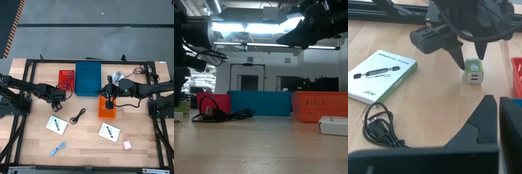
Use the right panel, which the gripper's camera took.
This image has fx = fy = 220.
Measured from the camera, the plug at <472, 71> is 40 cm away.
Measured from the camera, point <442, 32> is 34 cm away.
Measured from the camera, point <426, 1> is 68 cm away.
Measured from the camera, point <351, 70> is 44 cm away.
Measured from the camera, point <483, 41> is 31 cm away.
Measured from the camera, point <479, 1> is 29 cm away.
